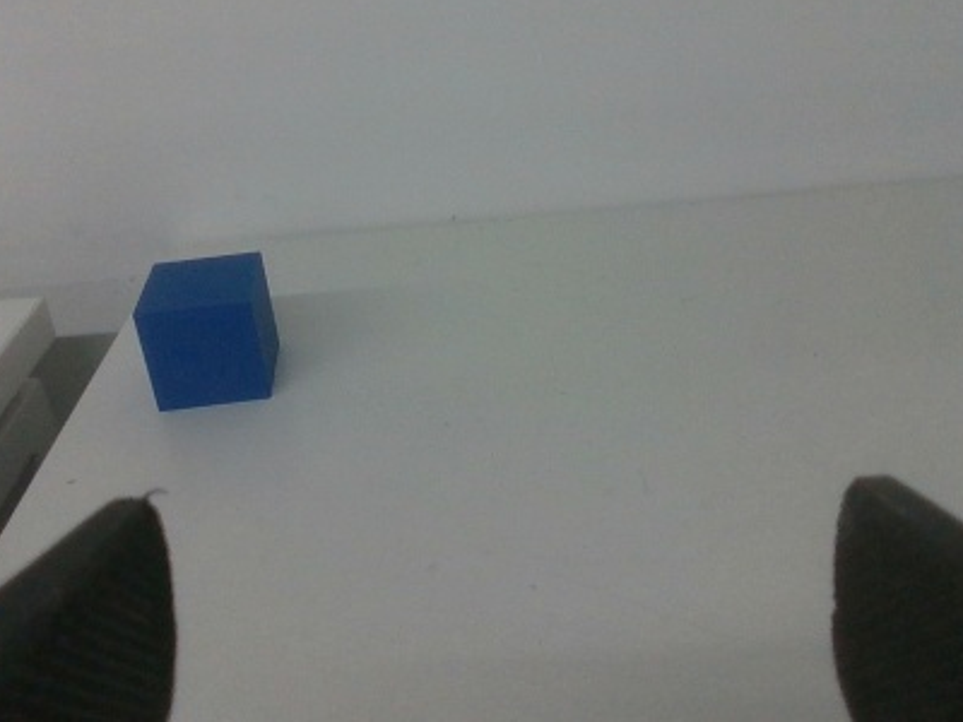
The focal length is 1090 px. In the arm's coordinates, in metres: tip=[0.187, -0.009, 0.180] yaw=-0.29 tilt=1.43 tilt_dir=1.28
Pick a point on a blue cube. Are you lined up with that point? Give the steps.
Blue cube: at (203, 309)
Going straight down, the gripper lands: below the image
Offset right in the image ~ -0.123 m
Offset up in the image ~ 0.313 m
Image right, in the arm's axes = (cos(yaw), sin(yaw)) = (cos(-0.29), sin(-0.29)) = (0.958, -0.286)
Image up, in the arm's axes = (-sin(yaw), cos(yaw)) = (0.286, 0.958)
Move = offset right * image right + offset up * image up = -0.123 * (0.958, -0.286) + 0.313 * (0.286, 0.958) = (-0.028, 0.335) m
Target = tip + move = (0.187, -0.009) + (-0.028, 0.335) = (0.159, 0.326) m
Length of the move = sqrt((-0.028)**2 + 0.335**2) = 0.336 m
Lined up (within 0.02 m)? 0.336 >= 0.02, so no
